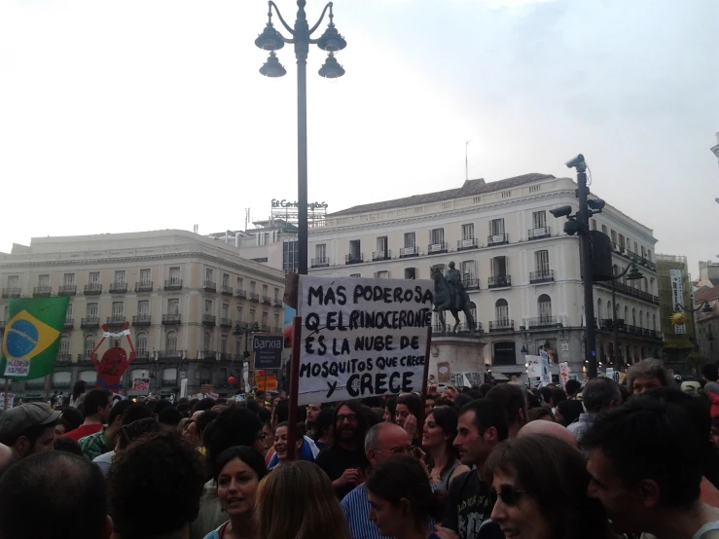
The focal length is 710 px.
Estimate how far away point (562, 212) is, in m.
11.484
